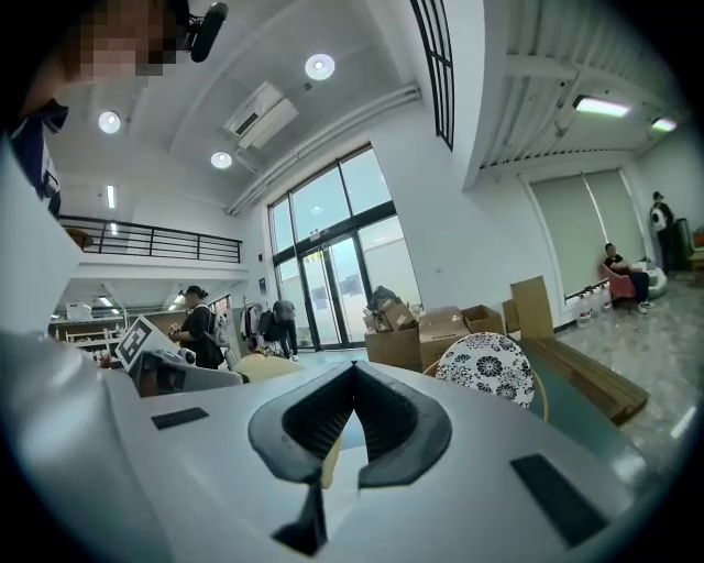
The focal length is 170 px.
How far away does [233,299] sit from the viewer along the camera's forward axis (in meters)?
4.612

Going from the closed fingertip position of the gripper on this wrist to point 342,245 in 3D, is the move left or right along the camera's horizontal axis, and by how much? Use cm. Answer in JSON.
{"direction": "left", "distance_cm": 22.2}

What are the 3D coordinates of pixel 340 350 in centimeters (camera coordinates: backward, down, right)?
(-348.6, 153.2, -28.1)

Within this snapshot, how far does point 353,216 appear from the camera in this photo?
336.3 centimetres

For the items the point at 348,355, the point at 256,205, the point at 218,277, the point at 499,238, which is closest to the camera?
the point at 499,238

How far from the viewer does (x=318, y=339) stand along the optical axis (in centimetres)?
376.4

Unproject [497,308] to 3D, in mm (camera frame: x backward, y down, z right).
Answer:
(-1997, 415, 2146)

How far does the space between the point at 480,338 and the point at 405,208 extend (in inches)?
106.61

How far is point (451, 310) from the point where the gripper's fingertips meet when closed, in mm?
2286

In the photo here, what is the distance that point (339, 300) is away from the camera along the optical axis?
355.1cm

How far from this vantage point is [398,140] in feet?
9.012

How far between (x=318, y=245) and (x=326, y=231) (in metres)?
0.374

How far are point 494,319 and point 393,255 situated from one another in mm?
2041

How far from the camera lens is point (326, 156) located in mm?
3375

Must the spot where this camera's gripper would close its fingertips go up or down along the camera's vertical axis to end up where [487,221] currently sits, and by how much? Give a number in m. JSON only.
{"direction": "up", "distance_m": 0.976}

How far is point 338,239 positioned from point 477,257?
268.1 cm

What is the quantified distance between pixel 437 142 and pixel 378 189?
1490 millimetres

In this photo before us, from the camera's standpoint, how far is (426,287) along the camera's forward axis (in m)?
2.604

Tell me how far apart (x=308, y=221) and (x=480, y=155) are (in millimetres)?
3601

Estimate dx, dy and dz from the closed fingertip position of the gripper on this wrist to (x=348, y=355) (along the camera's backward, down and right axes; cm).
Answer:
(-292.5, 139.3, -9.1)

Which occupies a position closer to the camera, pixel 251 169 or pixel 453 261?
pixel 453 261

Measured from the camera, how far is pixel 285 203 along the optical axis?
422.7cm

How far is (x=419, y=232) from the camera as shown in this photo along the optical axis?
2647 millimetres

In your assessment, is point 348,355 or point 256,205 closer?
point 348,355

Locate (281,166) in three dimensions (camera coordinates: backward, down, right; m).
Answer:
(-3.492, -2.857, -1.806)

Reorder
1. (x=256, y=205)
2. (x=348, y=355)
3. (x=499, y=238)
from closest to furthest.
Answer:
1. (x=499, y=238)
2. (x=348, y=355)
3. (x=256, y=205)
